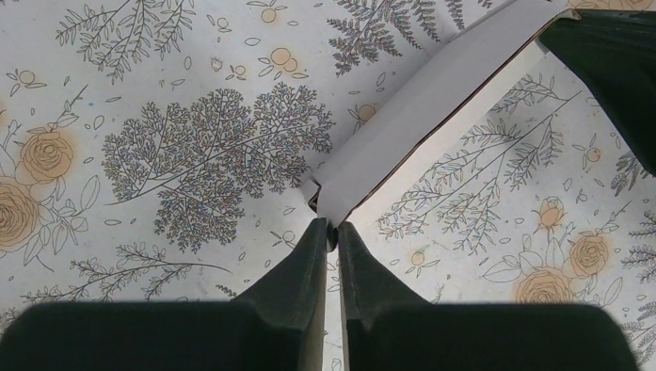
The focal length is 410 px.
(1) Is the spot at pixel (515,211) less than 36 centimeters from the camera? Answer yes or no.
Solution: Yes
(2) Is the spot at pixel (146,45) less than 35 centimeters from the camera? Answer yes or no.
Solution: Yes
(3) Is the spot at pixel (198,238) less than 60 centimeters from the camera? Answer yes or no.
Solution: Yes
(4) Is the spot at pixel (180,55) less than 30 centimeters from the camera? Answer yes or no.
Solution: Yes
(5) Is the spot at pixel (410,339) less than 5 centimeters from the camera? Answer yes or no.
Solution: Yes
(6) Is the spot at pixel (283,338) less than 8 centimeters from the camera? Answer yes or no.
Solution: Yes
